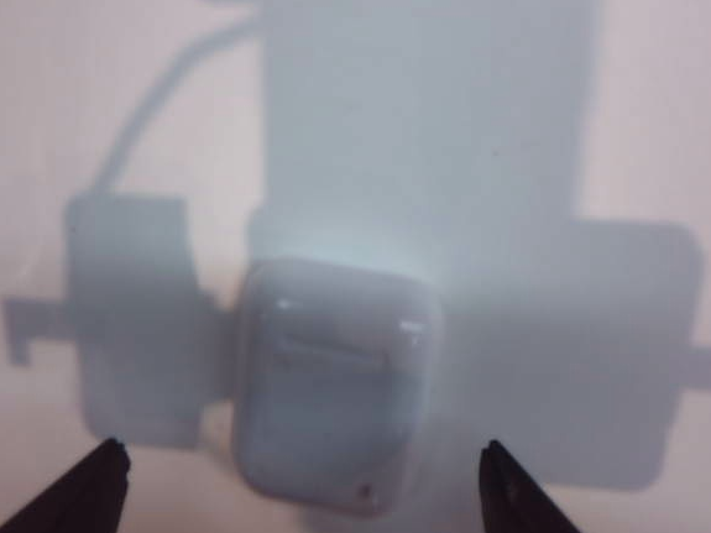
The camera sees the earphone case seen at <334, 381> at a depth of 123 millimeters.
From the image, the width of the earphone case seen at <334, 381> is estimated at 44 millimeters.
